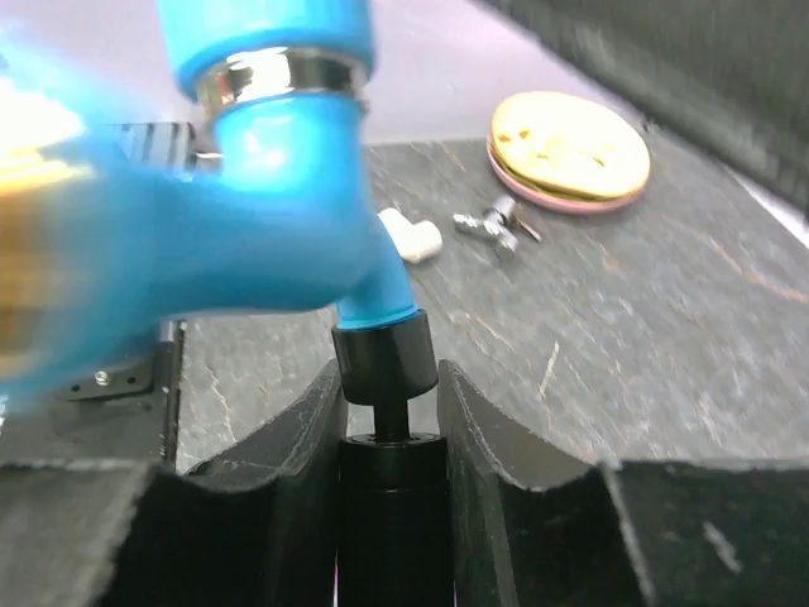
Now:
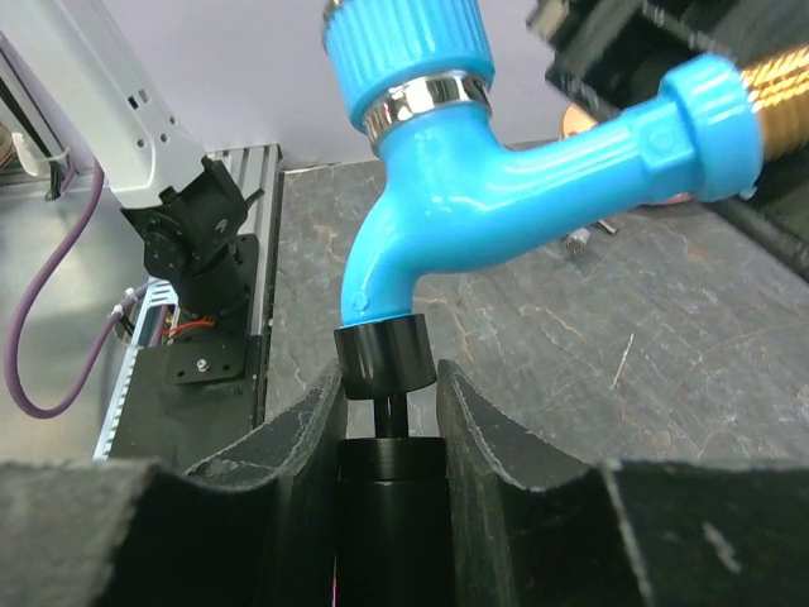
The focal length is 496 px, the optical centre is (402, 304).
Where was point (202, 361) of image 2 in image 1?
[102, 373]
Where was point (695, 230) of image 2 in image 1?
[612, 241]
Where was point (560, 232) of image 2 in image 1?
moved
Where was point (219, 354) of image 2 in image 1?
[122, 365]
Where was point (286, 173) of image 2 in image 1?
[199, 157]
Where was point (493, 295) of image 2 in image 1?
[423, 300]
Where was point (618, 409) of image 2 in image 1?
[545, 419]
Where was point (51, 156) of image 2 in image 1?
out of view
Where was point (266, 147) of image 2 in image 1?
[175, 125]
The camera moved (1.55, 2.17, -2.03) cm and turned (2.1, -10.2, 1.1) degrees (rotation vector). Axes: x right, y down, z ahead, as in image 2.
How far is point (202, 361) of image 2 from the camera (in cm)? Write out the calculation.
In image 1: (102, 373)
Lens distortion: small
Without the rotation = (102, 373) rotated by (-2.1, 10.2, -1.1) degrees = (212, 390)
Disparity in y = 390 - 361 = 29 px
Pixels from centre = 390 - 304 = 86 px
Depth = (focal length · move down - pixels from centre · move ahead) / disparity = (496 · 2.17 - 86 · (-2.03)) / 29 = (1076.32 - (-174.58)) / 29 = 1250.9 / 29 = 43.1 cm
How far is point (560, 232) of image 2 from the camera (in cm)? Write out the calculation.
In image 1: it moved, so can't triangulate
Estimated depth ≈ 10.7 cm
